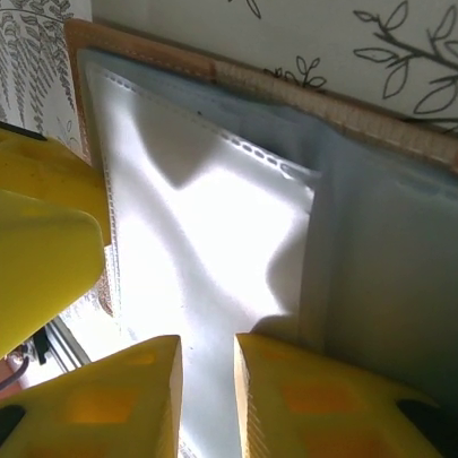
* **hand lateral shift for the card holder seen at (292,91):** Right 1.3 centimeters
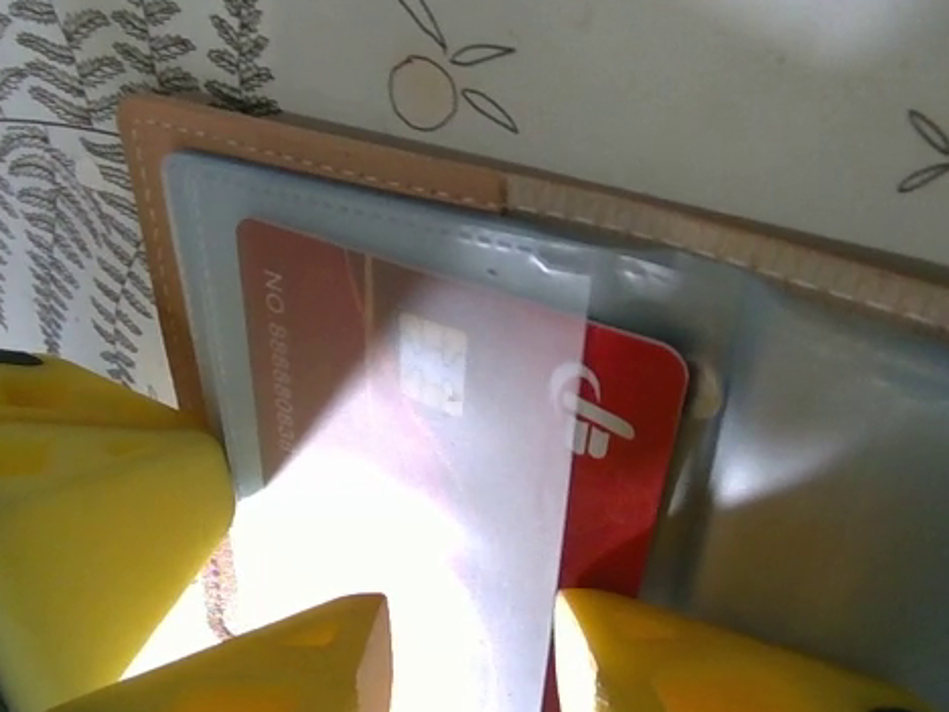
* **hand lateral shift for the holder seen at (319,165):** Left 1.8 centimeters
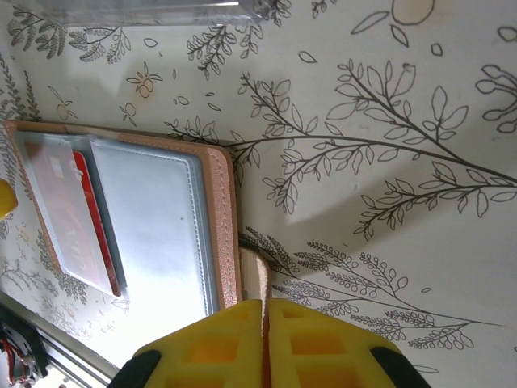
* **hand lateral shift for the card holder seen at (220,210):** Left 1.6 centimeters
